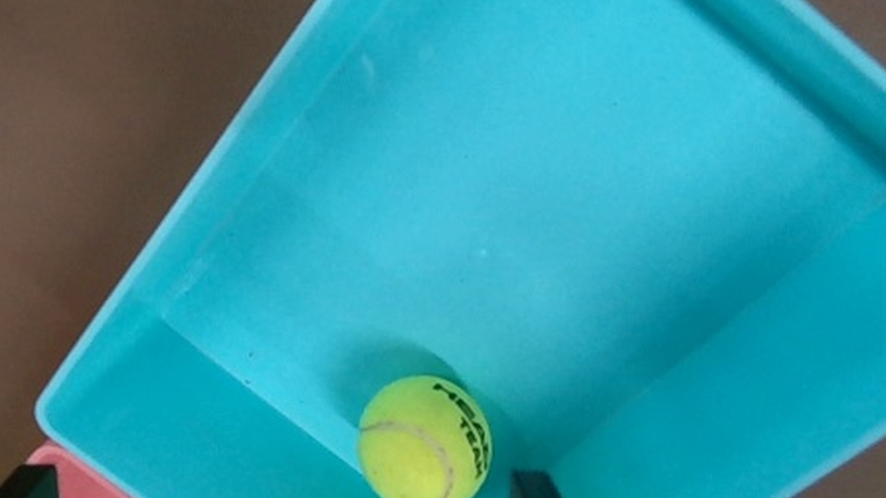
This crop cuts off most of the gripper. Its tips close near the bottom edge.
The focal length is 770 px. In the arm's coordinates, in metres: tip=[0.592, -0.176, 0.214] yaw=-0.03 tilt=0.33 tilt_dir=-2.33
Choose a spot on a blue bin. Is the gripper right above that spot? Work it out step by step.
Blue bin: pixel (277, 188)
Going straight down, the gripper lands at: (413, 179)
Offset right in the image ≈ -0.067 m
Offset up in the image ≈ -0.009 m
Image right, in the arm's axes = (cos(yaw), sin(yaw)) = (cos(-0.03), sin(-0.03)) = (1.000, -0.030)
Image up, in the arm's axes = (-sin(yaw), cos(yaw)) = (0.030, 1.000)
Move = offset right × image right + offset up × image up = -0.067 × (1.000, -0.030) + (-0.009) × (0.030, 1.000) = (-0.067, -0.007) m
Target = tip + move = (0.592, -0.176) + (-0.067, -0.007) = (0.525, -0.183) m
Length of the move = √((-0.067)² + (-0.007)²) = 0.067 m
Lined up (within 0.02 m)? 0.067 ≥ 0.02, so no
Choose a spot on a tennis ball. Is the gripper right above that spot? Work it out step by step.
Tennis ball: pixel (426, 447)
Going straight down, the gripper lands at: (413, 179)
Offset right in the image ≈ 0.014 m
Offset up in the image ≈ -0.111 m
Image right, in the arm's axes = (cos(yaw), sin(yaw)) = (cos(-0.03), sin(-0.03)) = (1.000, -0.030)
Image up, in the arm's axes = (-sin(yaw), cos(yaw)) = (0.030, 1.000)
Move = offset right × image right + offset up × image up = 0.014 × (1.000, -0.030) + (-0.111) × (0.030, 1.000) = (0.011, -0.111) m
Target = tip + move = (0.592, -0.176) + (0.011, -0.111) = (0.603, -0.287) m
Length of the move = √(0.011² + (-0.111)²) = 0.112 m
Lined up (within 0.02 m)? 0.112 ≥ 0.02, so no
